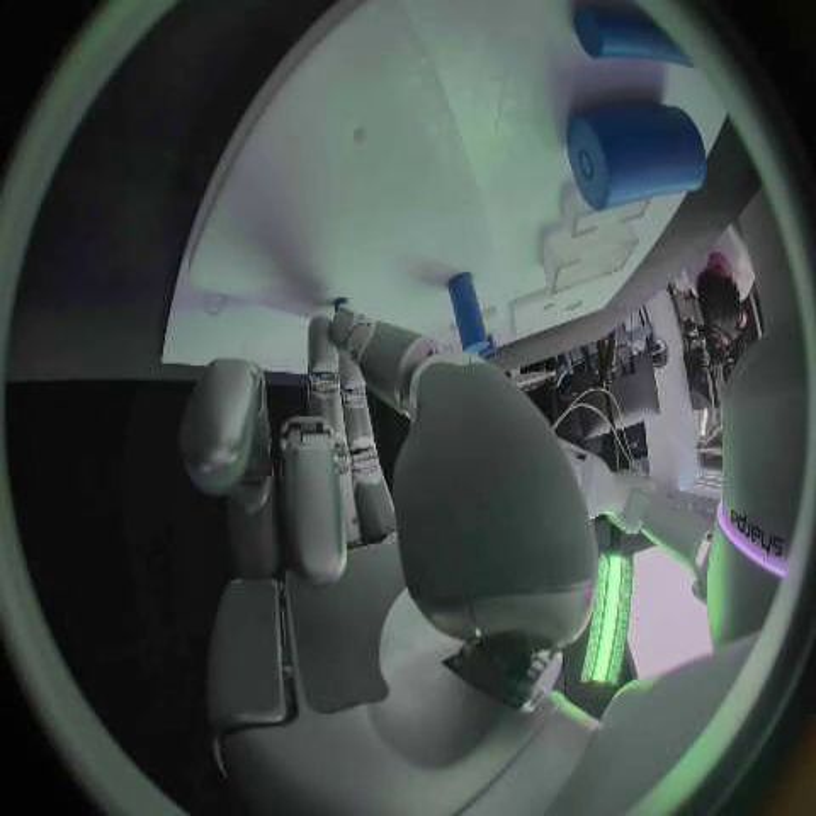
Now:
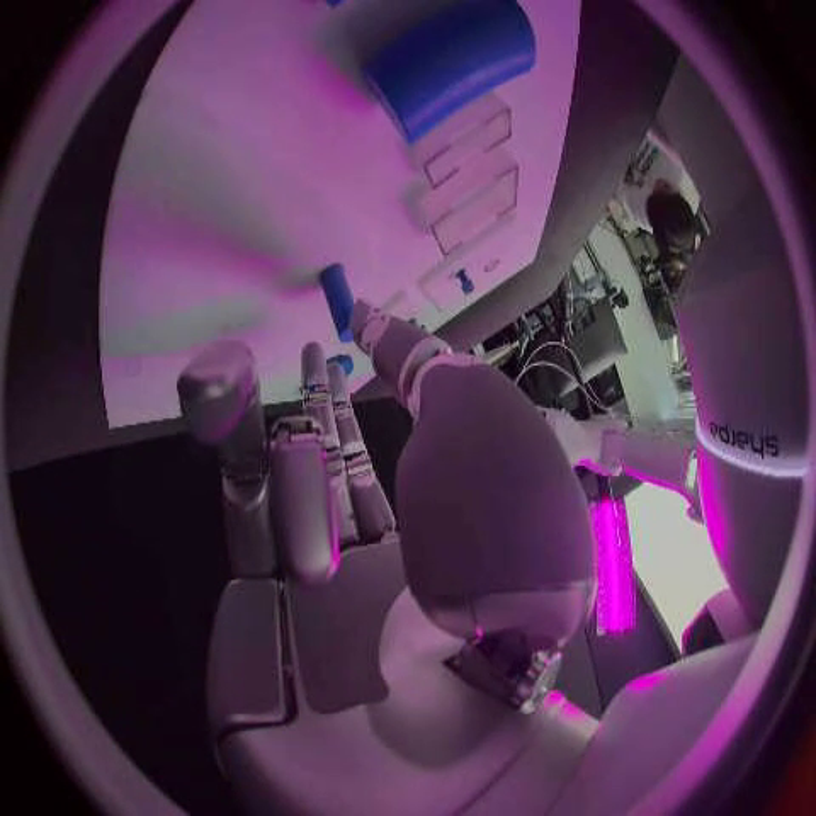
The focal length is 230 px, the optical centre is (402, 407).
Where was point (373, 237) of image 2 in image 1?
[500, 255]
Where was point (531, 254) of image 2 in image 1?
[605, 301]
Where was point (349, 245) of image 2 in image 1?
[479, 256]
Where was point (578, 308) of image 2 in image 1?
[620, 355]
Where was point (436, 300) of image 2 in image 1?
[515, 321]
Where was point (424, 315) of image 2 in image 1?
[501, 333]
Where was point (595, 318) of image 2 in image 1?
[635, 370]
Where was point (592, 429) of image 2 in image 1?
[621, 482]
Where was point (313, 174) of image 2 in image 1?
[487, 180]
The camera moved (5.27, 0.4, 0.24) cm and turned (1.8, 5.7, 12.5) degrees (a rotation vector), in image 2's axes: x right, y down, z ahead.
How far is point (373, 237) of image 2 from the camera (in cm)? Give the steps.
In image 1: (500, 255)
Lens distortion: too large to triangulate
Estimated depth ≈ 13.7 cm
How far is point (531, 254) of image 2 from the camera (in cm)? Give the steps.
In image 1: (605, 301)
Lens distortion: too large to triangulate
Estimated depth ≈ 28.0 cm
